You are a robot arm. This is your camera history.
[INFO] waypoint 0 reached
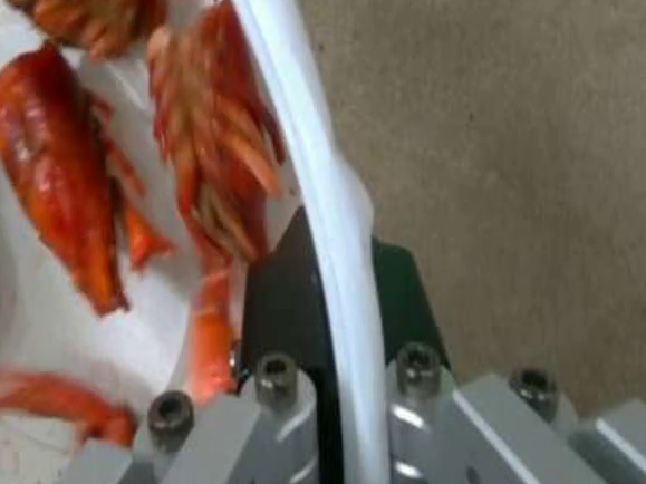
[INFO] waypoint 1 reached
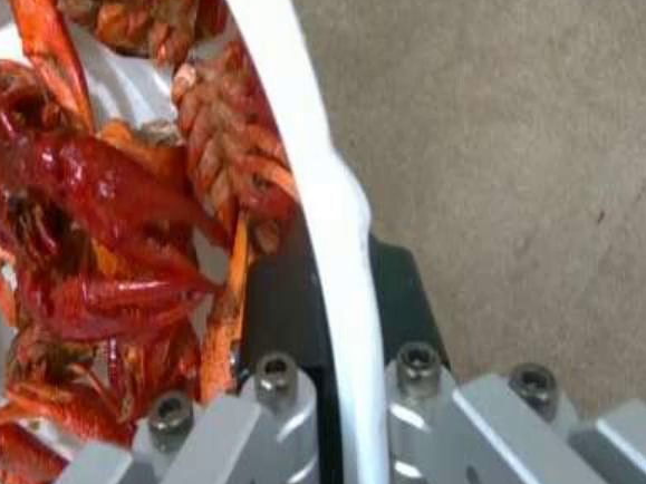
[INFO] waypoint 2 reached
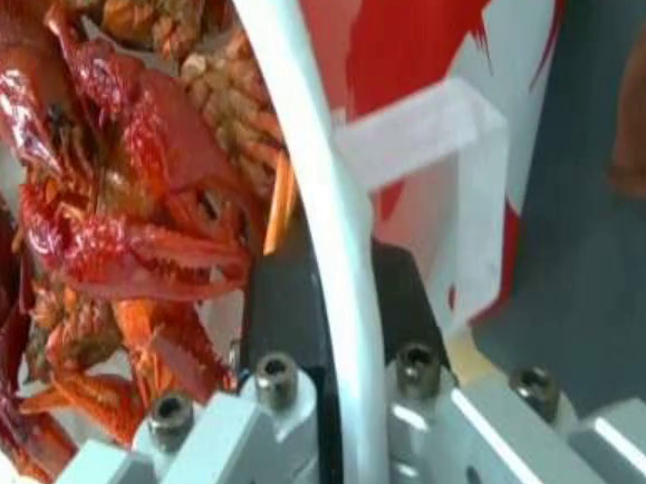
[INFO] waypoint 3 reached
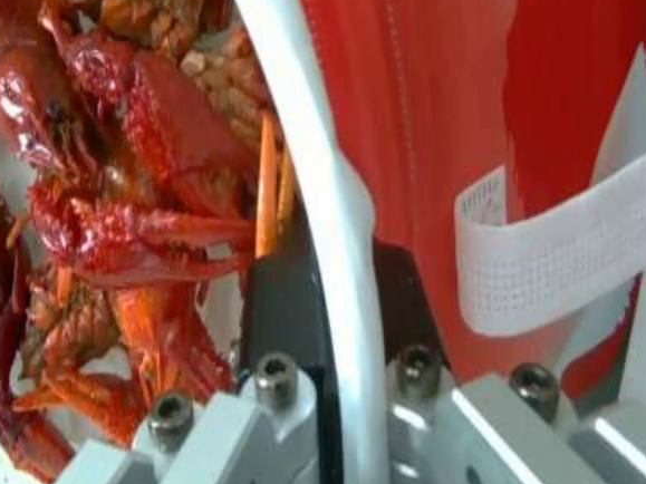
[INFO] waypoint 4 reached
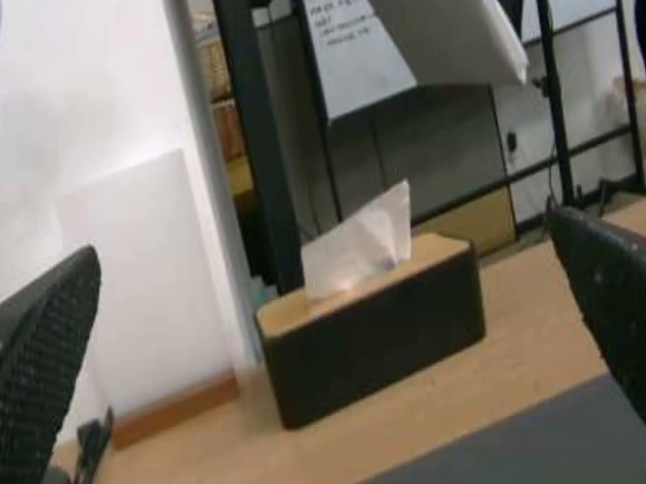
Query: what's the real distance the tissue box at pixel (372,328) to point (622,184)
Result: 269.5 cm
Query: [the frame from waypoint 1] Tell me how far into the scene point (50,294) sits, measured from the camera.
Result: 14.8 cm
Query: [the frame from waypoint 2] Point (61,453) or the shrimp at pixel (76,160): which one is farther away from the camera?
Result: Point (61,453)
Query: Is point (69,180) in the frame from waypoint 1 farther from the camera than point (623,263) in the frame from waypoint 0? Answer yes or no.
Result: No
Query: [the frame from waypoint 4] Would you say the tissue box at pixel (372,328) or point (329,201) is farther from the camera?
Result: Point (329,201)
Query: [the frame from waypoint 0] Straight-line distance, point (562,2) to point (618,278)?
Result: 26.1 cm
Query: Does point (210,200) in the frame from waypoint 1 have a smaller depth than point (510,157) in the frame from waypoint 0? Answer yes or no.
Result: Yes
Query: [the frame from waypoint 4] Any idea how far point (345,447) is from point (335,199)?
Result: 228.1 cm
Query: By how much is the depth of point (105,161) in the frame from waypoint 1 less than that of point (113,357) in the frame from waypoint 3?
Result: 2.7 cm
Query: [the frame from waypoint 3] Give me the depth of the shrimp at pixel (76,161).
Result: 13.6 cm
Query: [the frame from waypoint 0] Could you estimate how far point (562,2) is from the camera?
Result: 66.2 cm
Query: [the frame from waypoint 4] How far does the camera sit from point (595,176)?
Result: 283.5 cm
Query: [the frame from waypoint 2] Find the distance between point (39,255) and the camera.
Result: 14.4 cm
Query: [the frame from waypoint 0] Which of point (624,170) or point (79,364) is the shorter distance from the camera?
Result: Point (79,364)
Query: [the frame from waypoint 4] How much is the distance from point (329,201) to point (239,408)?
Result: 221.3 cm
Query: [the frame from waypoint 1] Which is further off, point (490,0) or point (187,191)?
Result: Point (490,0)
